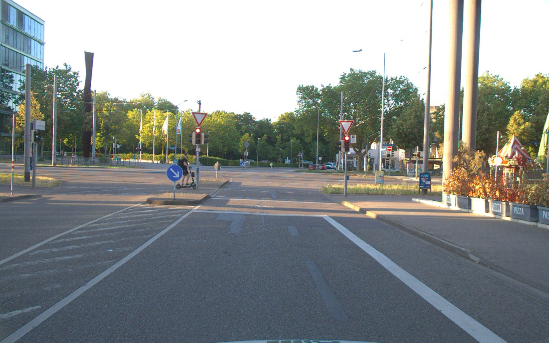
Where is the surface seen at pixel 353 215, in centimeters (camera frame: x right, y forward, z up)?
(246, 1516, -148)

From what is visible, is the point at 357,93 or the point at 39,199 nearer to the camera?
the point at 39,199

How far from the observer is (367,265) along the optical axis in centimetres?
740

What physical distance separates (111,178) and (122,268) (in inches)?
1110

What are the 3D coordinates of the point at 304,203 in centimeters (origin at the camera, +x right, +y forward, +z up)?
(111, 1973, -141)

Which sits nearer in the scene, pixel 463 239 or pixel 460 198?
pixel 463 239

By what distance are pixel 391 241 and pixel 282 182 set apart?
2640 centimetres

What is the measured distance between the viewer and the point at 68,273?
21.8 ft

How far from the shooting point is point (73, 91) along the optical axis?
261ft

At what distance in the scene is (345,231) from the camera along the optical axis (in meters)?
11.3

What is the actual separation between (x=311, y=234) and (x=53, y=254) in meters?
5.46

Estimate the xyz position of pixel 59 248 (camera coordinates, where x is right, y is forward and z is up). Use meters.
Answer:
(-3.94, 8.29, -1.37)

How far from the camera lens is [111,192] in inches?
903

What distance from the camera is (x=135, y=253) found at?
799cm

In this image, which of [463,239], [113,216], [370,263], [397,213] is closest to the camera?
[370,263]

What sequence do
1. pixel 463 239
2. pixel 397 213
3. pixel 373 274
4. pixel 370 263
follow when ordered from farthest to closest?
pixel 397 213, pixel 463 239, pixel 370 263, pixel 373 274

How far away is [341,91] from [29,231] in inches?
2495

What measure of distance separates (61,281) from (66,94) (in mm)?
81504

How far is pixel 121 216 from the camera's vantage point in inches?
521

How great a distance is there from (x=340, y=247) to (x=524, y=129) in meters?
57.6

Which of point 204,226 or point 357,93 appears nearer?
point 204,226

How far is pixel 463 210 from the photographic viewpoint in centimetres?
1653

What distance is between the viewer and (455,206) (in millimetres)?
17219
